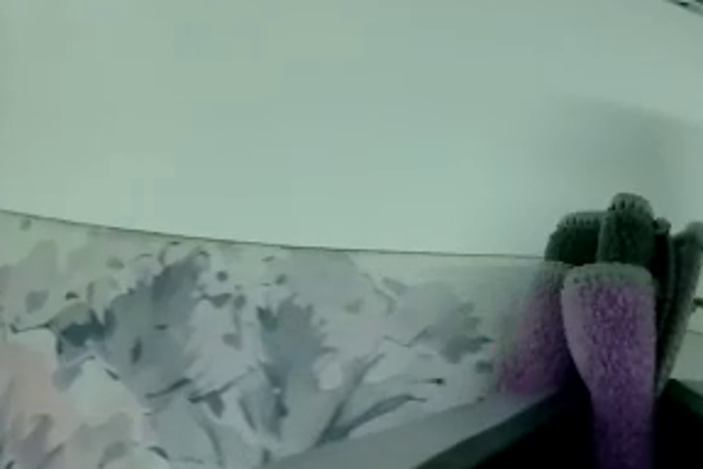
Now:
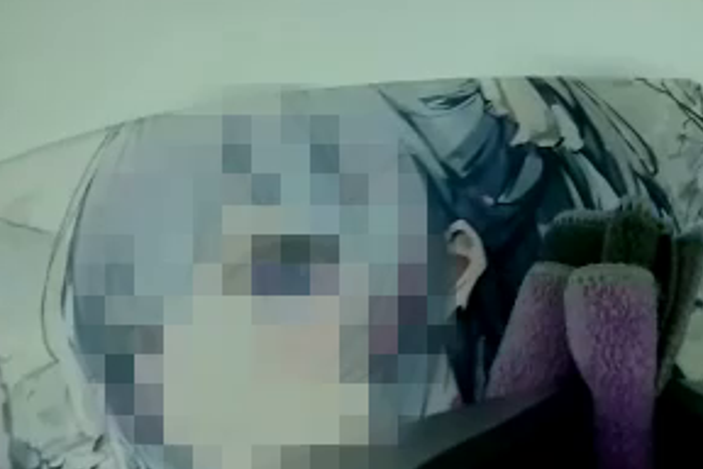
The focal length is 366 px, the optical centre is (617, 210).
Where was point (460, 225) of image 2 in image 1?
out of view
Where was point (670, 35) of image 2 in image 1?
out of view
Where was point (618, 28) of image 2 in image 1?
out of view
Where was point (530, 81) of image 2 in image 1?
out of view
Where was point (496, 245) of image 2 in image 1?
out of view
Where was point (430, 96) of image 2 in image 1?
out of view
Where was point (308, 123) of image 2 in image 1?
out of view
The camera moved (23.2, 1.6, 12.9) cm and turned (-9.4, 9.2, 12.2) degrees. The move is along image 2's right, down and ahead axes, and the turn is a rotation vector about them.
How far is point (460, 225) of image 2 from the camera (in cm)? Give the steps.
In image 1: out of view, so can't triangulate
Depth ≈ 12.8 cm
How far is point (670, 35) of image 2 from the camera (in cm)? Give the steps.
In image 1: out of view, so can't triangulate
Depth ≈ 27.8 cm
